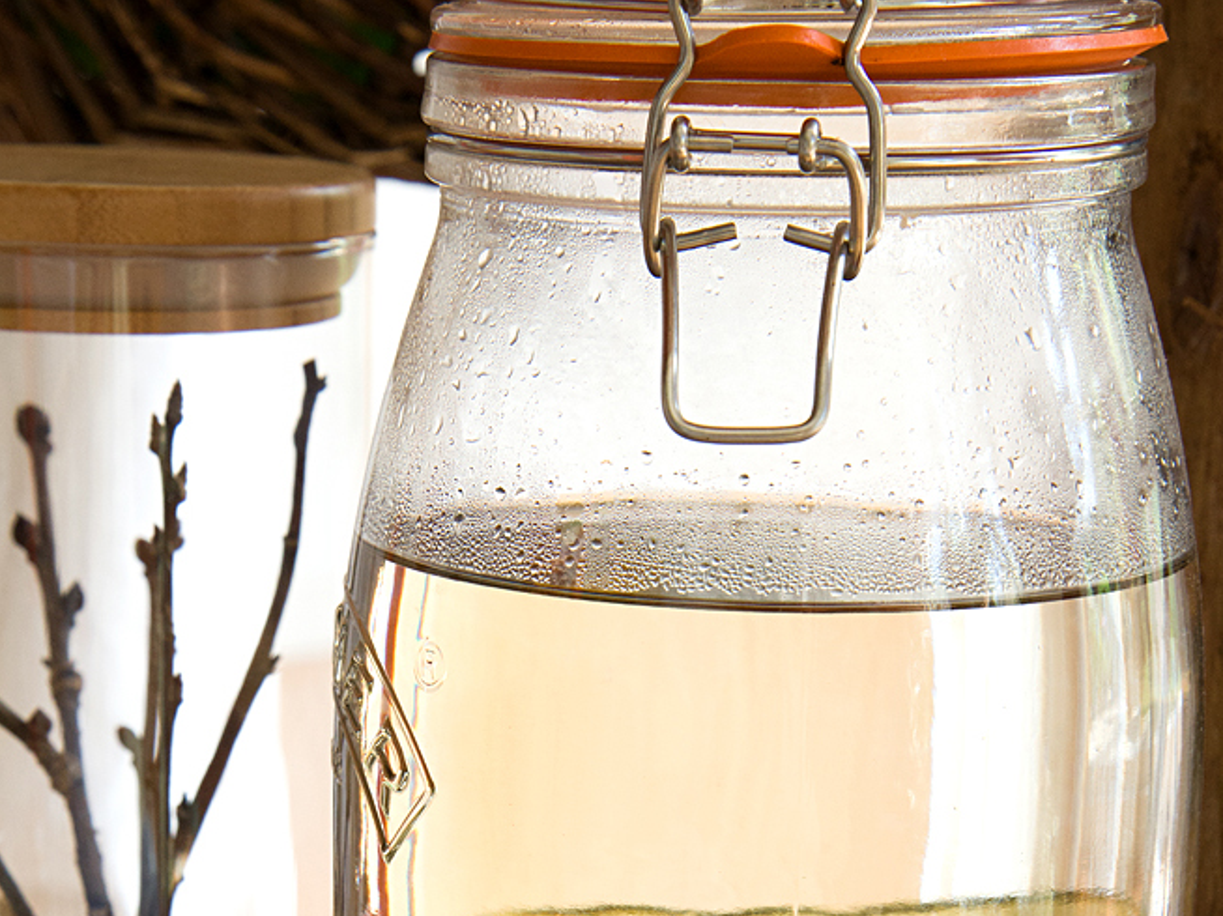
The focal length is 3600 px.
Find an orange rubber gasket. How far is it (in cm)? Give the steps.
Pixel: (808, 57)
Edges: (432, 49), (1158, 43)
Size in pixels = √((1158 - 432)² + (49 - 43)²) = 726 px
Actual size ≈ 10.4 cm
Distance from the camera = focal length × actual size / size in pixels = 3600 × 10.4 / 726 = 51.6 cm
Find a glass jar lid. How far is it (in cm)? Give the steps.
Pixel: (793, 43)
Edges: (436, 43), (1164, 36)
Size in pixels = √((1164 - 436)² + (43 - 36)²) = 728 px
Actual size ≈ 10.5 cm
Distance from the camera = focal length × actual size / size in pixels = 3600 × 10.5 / 728 = 51.9 cm
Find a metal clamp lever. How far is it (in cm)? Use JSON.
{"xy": [806, 154], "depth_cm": 51.2}
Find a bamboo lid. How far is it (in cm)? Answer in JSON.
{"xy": [96, 236], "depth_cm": 62.2}
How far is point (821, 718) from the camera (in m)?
0.536
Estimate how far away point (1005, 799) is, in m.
0.542
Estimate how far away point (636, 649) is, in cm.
54.2
